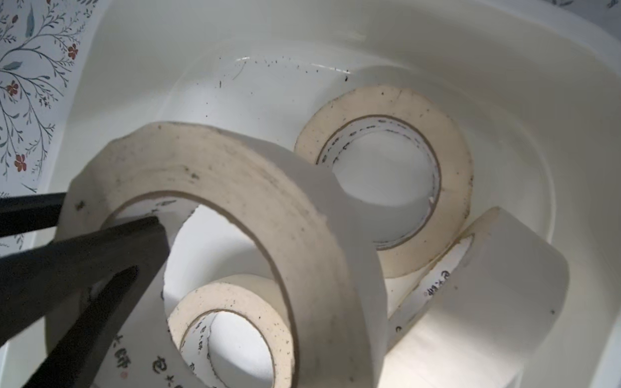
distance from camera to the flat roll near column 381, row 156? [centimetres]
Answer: 25.3 cm
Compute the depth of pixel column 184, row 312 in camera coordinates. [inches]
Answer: 9.9 in
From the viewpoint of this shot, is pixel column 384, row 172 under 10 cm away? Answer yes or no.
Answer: no
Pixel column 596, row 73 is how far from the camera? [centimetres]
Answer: 15.1 cm
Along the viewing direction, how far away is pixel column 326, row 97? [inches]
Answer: 10.6 in
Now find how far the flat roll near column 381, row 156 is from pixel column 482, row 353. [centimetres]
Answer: 15.6 cm
